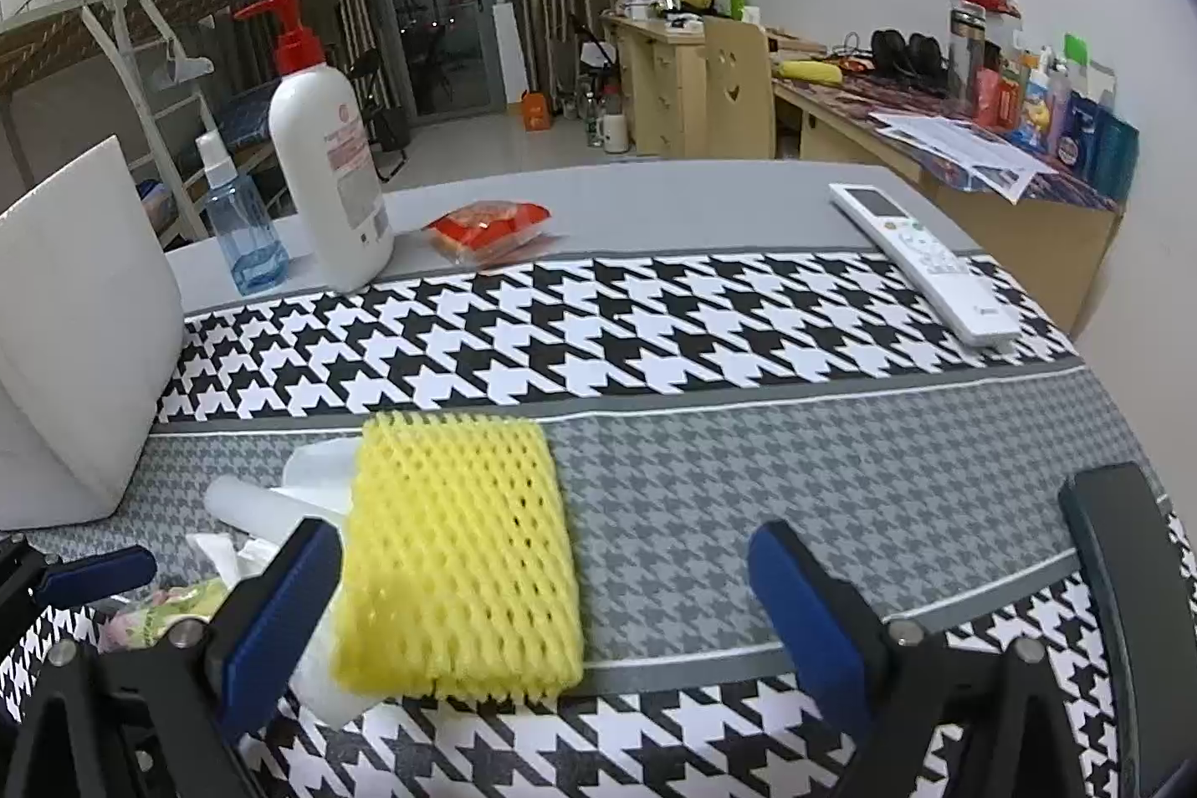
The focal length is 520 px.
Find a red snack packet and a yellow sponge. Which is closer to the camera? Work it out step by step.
Red snack packet: at (480, 233), depth ≈ 30.2 cm
Yellow sponge: at (461, 600), depth ≈ 12.7 cm
Compare the depths: 12.7 < 30.2
Answer: yellow sponge
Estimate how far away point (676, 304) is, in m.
0.26
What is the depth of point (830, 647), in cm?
6.9
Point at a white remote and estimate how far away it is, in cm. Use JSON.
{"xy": [963, 298], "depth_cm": 21.5}
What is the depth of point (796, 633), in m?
0.08
